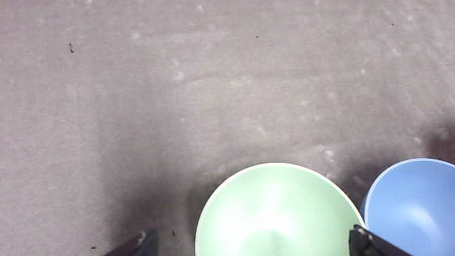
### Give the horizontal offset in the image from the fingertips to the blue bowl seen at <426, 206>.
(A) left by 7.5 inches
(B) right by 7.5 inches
B

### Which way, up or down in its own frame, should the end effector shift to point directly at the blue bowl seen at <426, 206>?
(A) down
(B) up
A

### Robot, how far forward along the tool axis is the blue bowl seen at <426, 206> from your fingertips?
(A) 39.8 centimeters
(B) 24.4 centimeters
B

